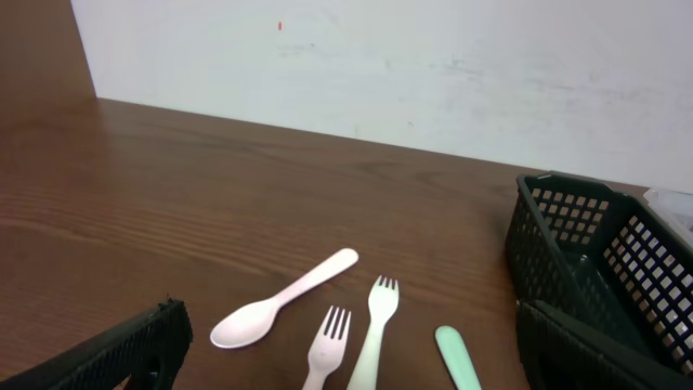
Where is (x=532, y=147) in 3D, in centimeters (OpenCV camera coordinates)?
(30.7, -8.0, 58.6)

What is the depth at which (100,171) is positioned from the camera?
44.4 centimetres

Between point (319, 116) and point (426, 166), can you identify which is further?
point (319, 116)

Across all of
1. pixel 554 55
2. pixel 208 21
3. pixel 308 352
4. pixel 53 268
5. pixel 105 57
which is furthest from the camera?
pixel 105 57

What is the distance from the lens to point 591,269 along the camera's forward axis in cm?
38.4

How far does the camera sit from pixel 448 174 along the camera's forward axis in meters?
0.546

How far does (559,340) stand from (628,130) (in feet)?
2.075

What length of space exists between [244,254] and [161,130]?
13.21 inches

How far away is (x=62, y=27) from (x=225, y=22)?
0.880ft

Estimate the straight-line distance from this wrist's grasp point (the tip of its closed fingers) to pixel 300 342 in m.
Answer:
0.199

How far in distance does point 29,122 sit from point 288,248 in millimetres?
488

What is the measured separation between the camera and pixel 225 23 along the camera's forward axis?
0.550 m

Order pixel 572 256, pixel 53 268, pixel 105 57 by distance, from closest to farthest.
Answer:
pixel 53 268 < pixel 572 256 < pixel 105 57

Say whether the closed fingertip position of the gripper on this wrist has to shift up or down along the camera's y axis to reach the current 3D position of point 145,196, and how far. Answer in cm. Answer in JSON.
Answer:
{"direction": "up", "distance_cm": 3.2}

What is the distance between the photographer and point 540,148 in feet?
1.920

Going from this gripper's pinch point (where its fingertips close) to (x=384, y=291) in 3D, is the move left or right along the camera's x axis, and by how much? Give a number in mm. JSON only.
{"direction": "right", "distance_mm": 34}

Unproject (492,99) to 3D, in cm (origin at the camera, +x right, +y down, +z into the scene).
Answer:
(22.6, -15.2, 55.4)

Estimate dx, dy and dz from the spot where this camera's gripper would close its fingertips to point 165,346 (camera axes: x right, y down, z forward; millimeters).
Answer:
(-44, 3, -10)

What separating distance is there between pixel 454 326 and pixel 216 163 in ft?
1.224

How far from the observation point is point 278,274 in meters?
0.331

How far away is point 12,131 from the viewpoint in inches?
19.86

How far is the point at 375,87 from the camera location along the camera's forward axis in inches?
22.43

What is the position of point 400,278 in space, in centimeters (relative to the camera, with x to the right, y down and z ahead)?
(5.0, 8.2, 34.5)

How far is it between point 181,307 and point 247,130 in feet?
1.768

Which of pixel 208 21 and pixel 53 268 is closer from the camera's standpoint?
pixel 53 268

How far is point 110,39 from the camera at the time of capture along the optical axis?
0.590 meters
